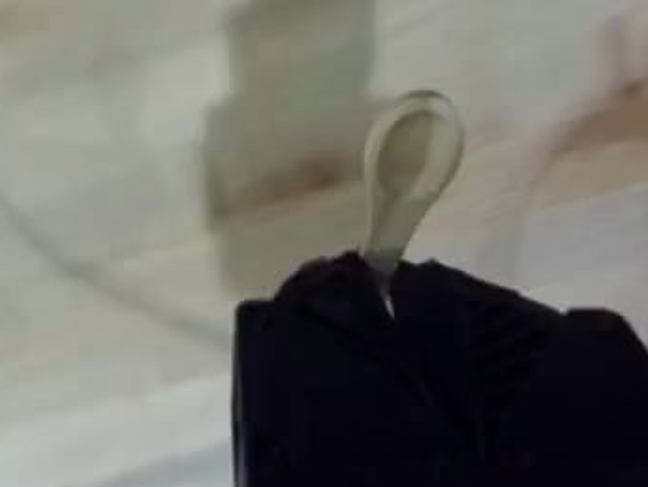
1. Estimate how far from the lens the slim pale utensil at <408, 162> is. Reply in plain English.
The depth is 19.7 centimetres.
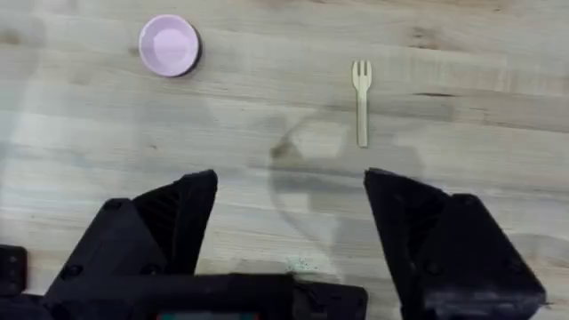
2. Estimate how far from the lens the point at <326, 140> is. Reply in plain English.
The depth is 44.2 centimetres.
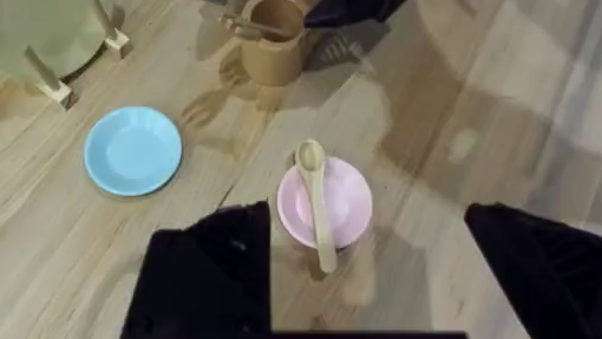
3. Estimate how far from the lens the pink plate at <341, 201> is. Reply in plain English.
The depth is 36.2 centimetres.
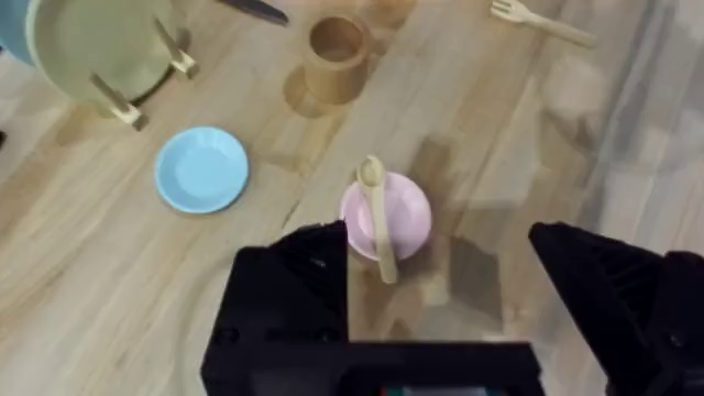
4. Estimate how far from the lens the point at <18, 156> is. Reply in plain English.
The depth is 35.2 centimetres.
